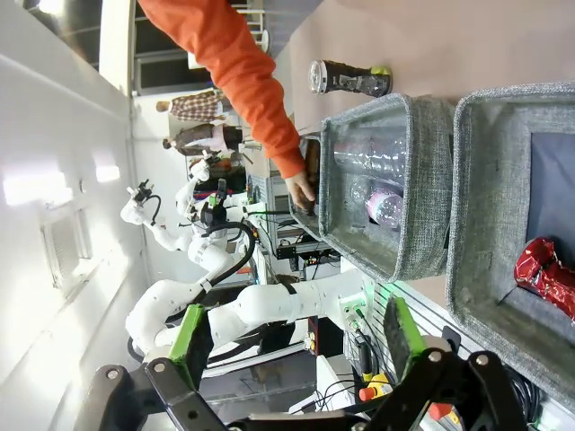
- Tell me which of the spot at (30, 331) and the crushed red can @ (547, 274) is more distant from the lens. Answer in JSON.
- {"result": "spot at (30, 331)"}
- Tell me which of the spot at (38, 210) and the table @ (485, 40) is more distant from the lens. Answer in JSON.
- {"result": "spot at (38, 210)"}
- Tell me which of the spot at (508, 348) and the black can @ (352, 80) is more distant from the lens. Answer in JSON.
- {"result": "black can @ (352, 80)"}
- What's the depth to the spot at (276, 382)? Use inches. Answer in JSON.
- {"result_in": 148.1}
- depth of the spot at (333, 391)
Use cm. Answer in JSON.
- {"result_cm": 100.8}
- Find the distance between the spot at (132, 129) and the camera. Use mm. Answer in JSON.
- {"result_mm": 5059}
